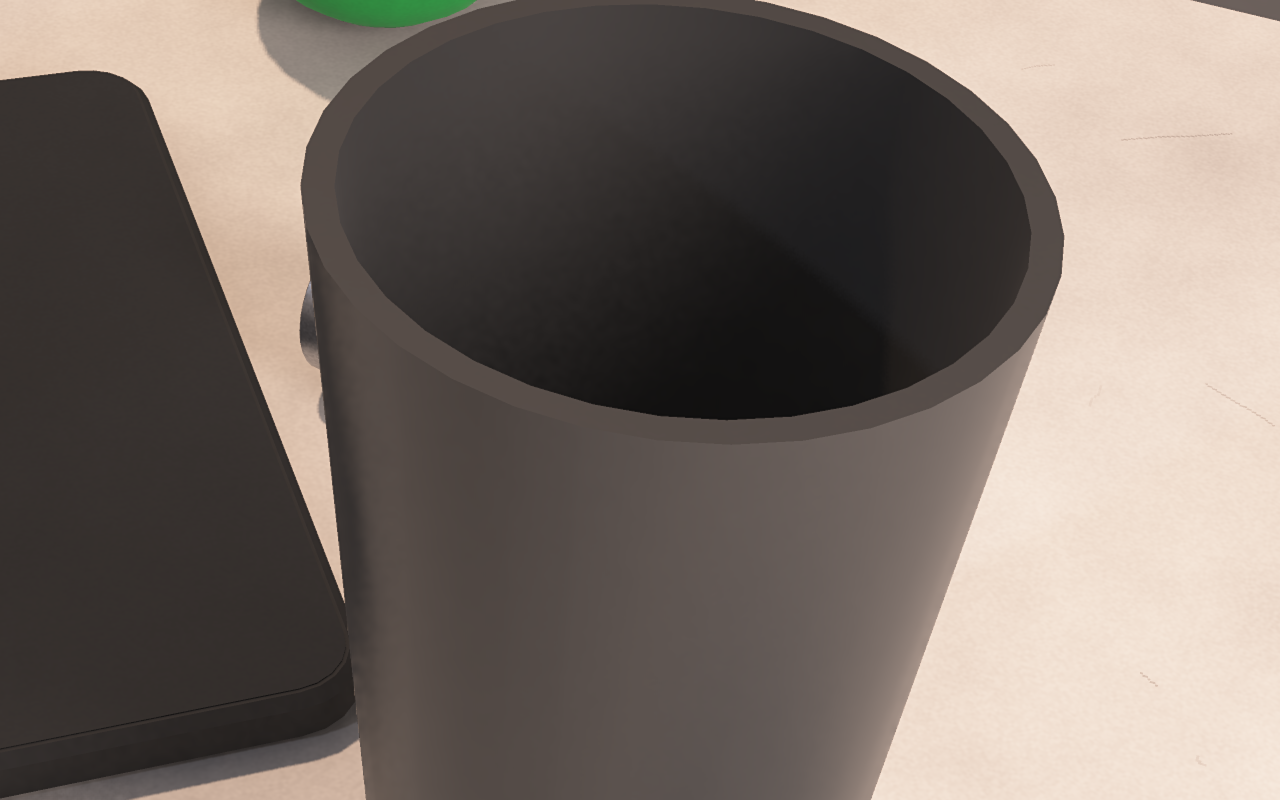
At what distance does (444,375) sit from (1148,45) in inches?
11.56

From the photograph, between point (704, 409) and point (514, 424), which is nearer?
point (514, 424)

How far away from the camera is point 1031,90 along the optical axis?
466mm

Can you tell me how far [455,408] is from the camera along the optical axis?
0.712 ft

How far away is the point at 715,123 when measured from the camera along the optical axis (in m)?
0.269

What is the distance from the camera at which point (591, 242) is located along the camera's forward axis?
0.276 m

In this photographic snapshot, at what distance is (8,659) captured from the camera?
1.083 feet

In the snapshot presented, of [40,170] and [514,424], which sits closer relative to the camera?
[514,424]

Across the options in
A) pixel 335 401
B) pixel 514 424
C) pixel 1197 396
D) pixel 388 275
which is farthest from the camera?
pixel 1197 396

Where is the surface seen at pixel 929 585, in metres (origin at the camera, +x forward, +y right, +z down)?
(0.243, 0.027, 0.017)

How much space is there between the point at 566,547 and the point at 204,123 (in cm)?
23.1

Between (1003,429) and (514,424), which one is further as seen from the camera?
(1003,429)

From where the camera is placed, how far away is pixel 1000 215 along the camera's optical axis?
0.247 metres

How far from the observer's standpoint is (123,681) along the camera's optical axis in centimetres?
32.9

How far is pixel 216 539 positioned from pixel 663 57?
0.380ft

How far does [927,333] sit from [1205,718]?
112 mm

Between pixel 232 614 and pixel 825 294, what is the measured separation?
0.343 feet

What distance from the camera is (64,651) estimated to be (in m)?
0.332

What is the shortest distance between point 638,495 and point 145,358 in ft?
0.576

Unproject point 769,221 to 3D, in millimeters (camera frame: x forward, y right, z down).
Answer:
(273, 13, -19)

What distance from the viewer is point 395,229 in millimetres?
257

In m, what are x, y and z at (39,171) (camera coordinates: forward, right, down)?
(0.408, -0.093, -0.035)

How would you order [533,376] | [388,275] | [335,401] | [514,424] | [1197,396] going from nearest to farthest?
[514,424] < [335,401] < [388,275] < [533,376] < [1197,396]
